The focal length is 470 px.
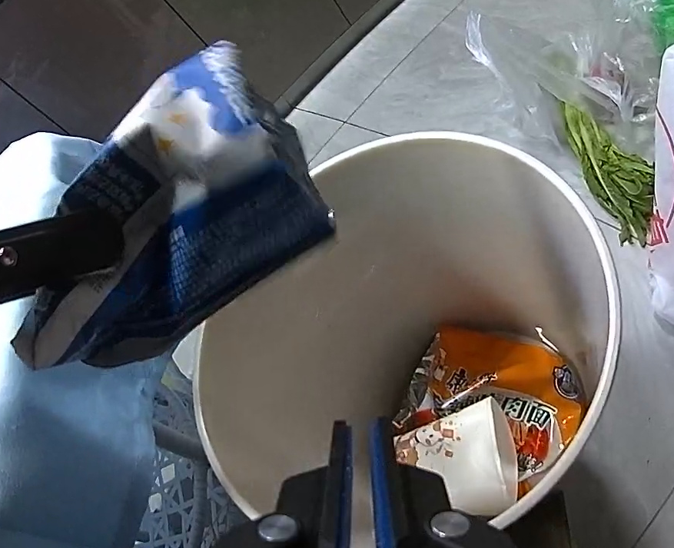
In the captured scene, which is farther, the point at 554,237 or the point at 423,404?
the point at 423,404

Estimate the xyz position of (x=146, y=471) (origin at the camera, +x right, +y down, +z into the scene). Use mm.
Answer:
(-80, 80, 172)

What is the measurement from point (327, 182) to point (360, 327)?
0.123 m

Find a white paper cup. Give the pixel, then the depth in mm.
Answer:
(474, 441), 267 mm

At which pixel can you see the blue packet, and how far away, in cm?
(190, 234), 13.2 cm

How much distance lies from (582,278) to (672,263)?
441 mm

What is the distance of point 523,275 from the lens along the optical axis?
281 mm

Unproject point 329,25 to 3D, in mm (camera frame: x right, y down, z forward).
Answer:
(-27, -654, 1122)

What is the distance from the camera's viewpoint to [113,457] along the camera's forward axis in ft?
0.544

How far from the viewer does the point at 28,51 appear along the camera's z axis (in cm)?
70.1

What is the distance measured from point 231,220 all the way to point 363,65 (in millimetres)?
1127

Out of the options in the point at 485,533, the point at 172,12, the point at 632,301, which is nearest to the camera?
the point at 485,533

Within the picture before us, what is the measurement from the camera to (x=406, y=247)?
0.301 meters

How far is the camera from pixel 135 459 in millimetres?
171

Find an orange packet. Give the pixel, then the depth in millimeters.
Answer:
(512, 372), 334 millimeters

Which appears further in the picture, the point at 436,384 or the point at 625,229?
the point at 625,229

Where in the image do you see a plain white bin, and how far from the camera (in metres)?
(520, 172), 0.199 metres

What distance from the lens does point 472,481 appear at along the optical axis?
0.262 metres

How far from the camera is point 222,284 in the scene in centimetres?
14.3

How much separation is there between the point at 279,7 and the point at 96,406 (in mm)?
1085

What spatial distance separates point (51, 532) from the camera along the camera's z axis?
0.138m
